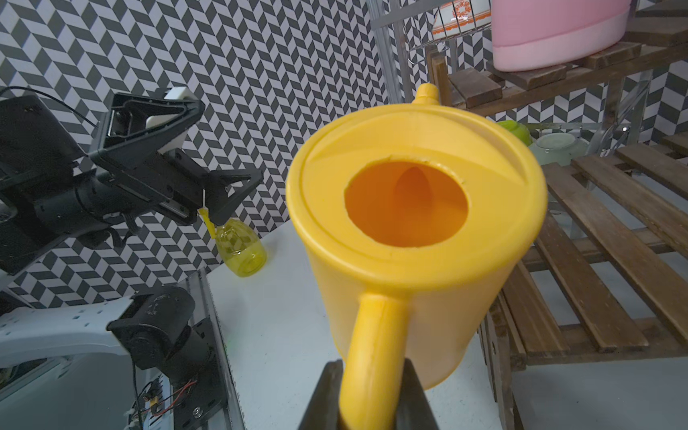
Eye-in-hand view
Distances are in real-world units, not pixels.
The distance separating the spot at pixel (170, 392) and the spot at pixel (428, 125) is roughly 508 millimeters.
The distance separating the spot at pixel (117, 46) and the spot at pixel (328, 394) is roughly 686 millimeters.
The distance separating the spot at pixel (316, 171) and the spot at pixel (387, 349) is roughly 57 millimeters.
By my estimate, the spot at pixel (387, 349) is 63 millimeters from the camera.
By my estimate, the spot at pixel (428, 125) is 106 millimeters from the camera.
